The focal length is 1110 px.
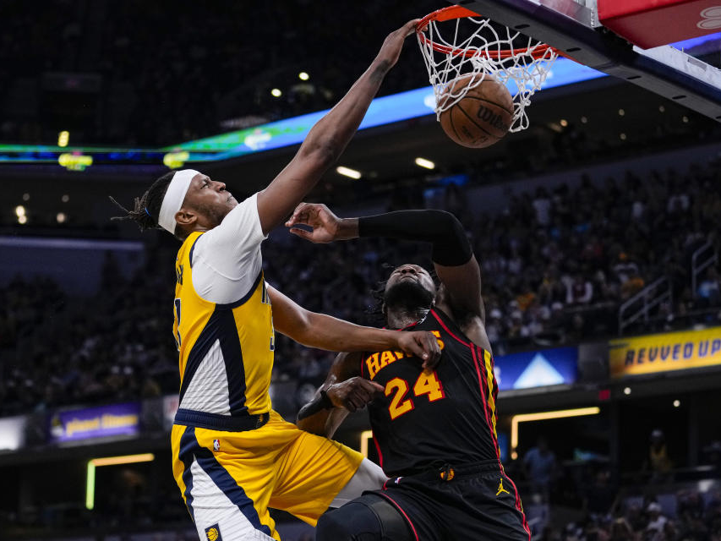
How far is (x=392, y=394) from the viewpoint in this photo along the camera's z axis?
5.06 meters

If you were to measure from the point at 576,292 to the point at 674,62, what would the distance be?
14727 millimetres

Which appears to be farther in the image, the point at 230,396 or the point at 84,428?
the point at 84,428

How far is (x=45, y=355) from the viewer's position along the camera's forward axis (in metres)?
27.9

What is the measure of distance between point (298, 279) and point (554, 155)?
22.2ft

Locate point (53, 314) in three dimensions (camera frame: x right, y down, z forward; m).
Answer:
(-8.46, 1.22, 30.72)

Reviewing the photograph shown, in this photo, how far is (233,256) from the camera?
442cm

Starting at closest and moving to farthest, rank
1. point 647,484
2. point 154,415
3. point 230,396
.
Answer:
point 230,396 < point 647,484 < point 154,415

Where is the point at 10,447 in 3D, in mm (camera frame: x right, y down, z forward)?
(-8016, 4057, 25525)

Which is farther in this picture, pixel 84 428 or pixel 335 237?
pixel 84 428

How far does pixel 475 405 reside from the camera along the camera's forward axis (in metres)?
5.00

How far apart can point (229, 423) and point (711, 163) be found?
19699 millimetres

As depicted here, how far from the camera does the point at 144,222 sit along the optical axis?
512 cm

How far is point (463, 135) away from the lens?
18.5 feet

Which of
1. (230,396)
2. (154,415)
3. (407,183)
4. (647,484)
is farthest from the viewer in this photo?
(407,183)

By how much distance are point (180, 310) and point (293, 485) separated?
0.93 metres

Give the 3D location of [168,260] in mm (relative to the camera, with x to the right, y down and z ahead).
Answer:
(-5308, -269, 30772)

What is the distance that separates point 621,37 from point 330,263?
2143 centimetres

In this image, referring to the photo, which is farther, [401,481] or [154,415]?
[154,415]

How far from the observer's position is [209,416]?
15.0ft

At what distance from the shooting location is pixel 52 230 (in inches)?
1288

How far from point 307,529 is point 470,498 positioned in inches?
639

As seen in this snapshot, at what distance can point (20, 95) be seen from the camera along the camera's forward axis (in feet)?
108
